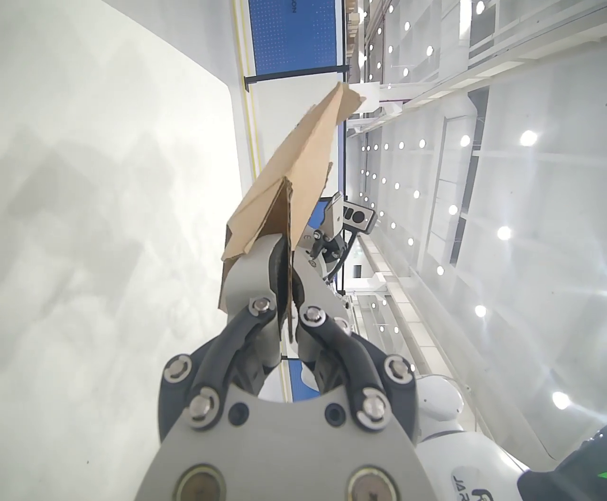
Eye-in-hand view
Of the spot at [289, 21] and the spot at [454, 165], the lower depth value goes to the spot at [289, 21].
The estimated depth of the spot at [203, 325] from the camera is 0.44 m.
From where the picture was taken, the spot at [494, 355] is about 3.70 m away.
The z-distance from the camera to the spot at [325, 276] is 0.29 m.
